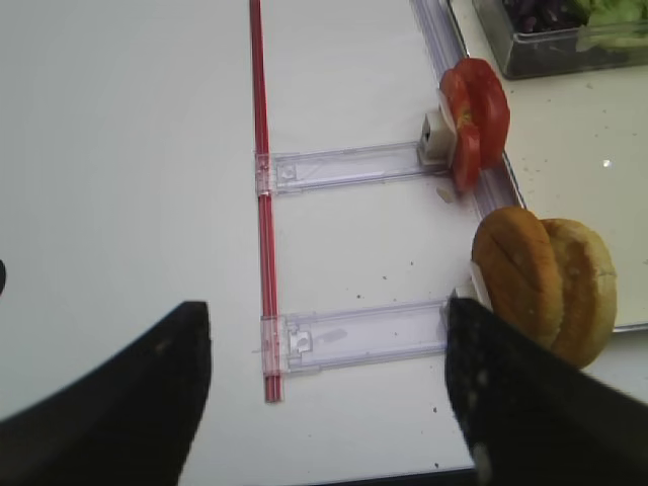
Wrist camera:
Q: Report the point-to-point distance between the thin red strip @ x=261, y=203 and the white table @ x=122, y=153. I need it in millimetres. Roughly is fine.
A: 133
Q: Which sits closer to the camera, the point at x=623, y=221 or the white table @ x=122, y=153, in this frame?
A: point at x=623, y=221
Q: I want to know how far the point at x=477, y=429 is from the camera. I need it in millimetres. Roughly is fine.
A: 100
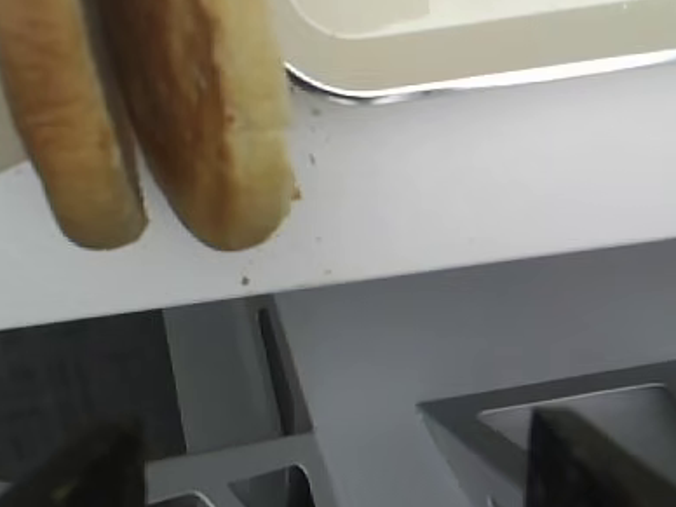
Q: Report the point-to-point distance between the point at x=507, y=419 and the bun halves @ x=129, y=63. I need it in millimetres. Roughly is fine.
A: 338
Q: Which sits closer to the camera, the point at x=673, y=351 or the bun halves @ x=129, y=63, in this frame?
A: bun halves @ x=129, y=63
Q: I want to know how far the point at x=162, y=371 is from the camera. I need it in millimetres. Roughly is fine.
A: 1046
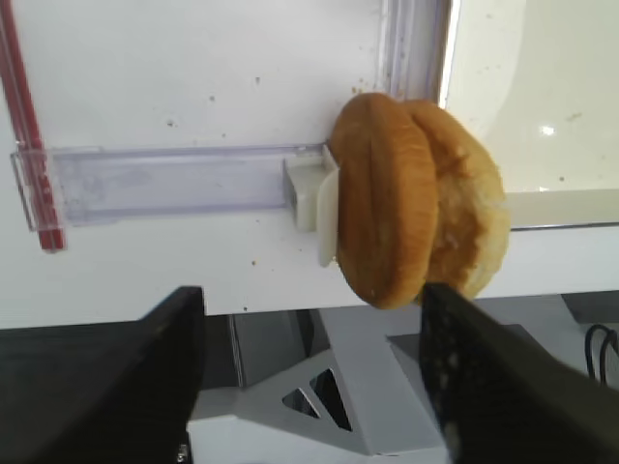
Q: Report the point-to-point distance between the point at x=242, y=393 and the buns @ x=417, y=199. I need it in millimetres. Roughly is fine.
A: 195
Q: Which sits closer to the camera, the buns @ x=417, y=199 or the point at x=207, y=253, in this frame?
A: buns @ x=417, y=199
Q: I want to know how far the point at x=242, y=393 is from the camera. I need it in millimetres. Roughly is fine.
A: 291
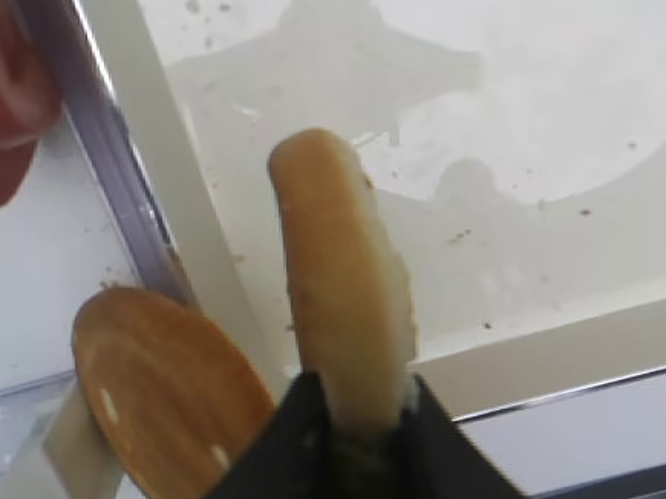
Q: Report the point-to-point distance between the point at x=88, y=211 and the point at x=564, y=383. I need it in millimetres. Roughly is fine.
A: 156
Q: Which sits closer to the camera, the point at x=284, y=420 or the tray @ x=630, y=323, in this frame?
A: point at x=284, y=420
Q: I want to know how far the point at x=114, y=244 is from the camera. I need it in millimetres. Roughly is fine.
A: 237
